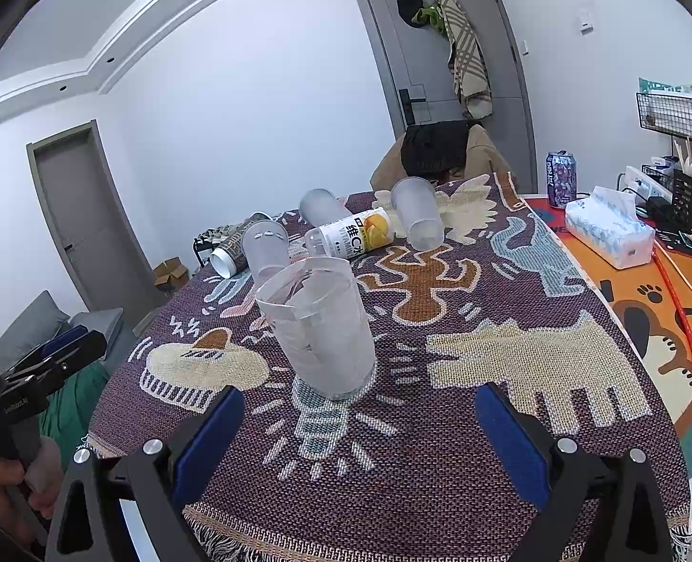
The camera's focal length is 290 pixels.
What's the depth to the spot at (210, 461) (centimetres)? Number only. 7.5
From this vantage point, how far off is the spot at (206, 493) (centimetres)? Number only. 17.2
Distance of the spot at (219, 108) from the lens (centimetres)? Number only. 173.9
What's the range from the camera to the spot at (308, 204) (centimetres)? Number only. 61.0
